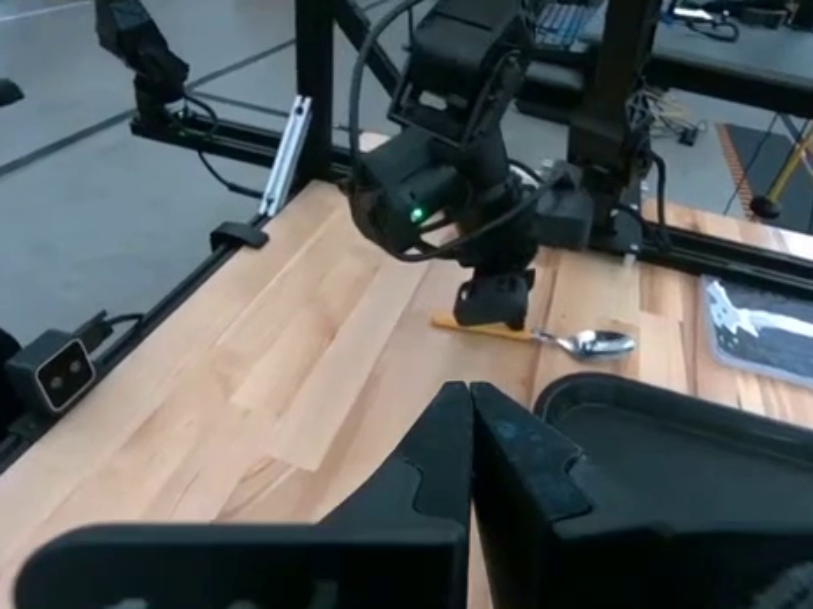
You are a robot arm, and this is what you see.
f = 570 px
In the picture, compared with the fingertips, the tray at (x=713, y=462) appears lower.
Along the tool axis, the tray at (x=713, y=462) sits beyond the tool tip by 30.1 cm.
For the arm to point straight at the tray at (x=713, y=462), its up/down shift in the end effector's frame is 23.4 cm down.
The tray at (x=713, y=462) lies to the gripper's right.
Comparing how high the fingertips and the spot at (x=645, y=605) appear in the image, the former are higher.
